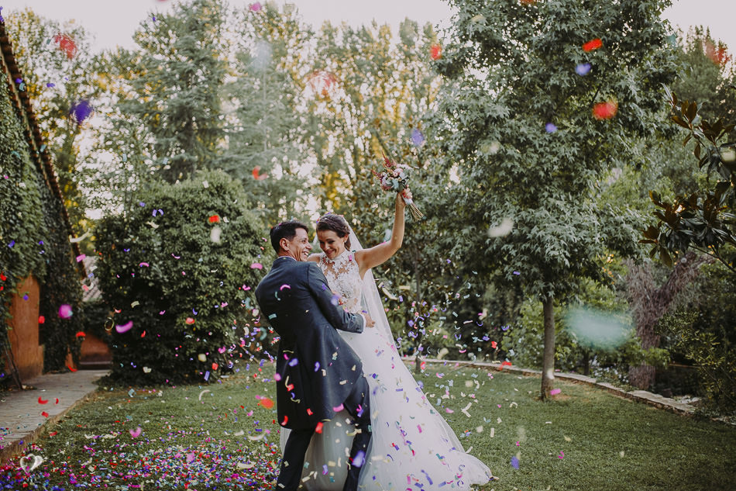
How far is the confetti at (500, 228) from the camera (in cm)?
750.4
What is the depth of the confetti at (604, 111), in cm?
750.4
